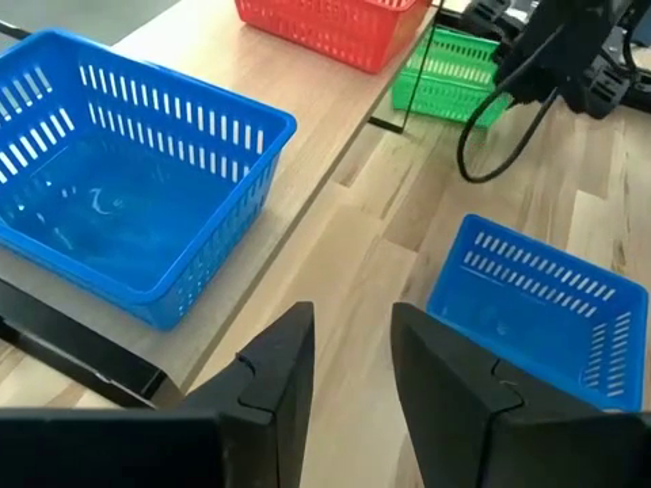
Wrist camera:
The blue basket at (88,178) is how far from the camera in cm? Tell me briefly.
Roughly 24.9 cm.
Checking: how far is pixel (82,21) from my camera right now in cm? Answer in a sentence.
I'd estimate 214.7 cm.
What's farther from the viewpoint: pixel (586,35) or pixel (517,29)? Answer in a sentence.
Pixel (517,29) is more distant.
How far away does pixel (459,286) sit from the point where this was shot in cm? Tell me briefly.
Maybe 40.5 cm.
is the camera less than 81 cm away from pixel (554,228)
Yes
